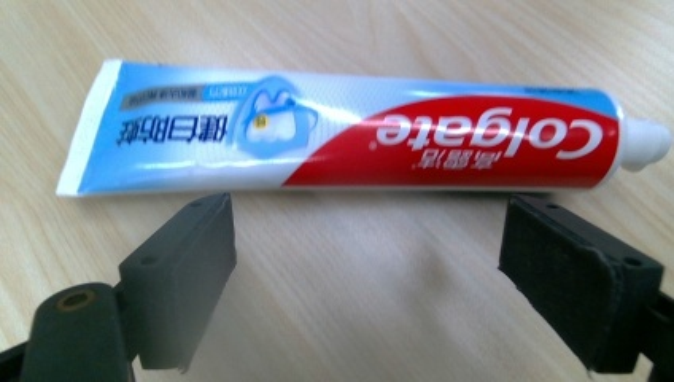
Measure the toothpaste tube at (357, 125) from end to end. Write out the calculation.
True span ≈ 20.6 cm
Edges: (76, 128), (647, 122)
Apparent span = √((647 − 76)² + (128 − 122)²) = 571 px
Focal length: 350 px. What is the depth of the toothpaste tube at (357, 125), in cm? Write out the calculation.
Depth = focal length × true span / apparent span = 350 × 20.6 / 571 = 12.6 cm
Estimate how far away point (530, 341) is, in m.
0.13
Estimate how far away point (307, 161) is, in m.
0.12
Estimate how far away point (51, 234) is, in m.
0.13
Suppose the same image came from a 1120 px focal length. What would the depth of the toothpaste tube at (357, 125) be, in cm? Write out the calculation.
Depth = focal length × true span / apparent span = 1120 × 20.6 / 571 = 40.4 cm
